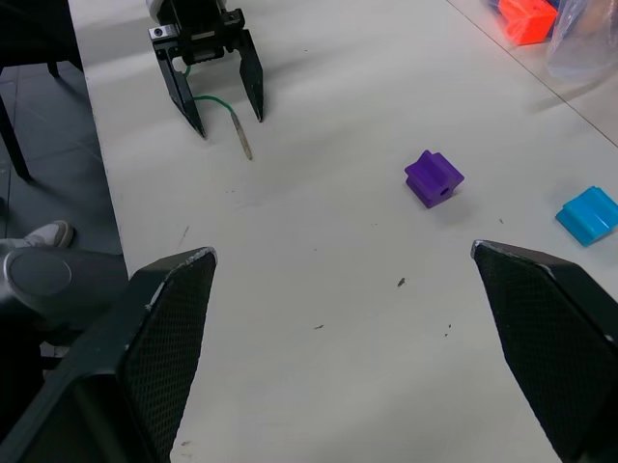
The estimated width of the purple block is 32mm.
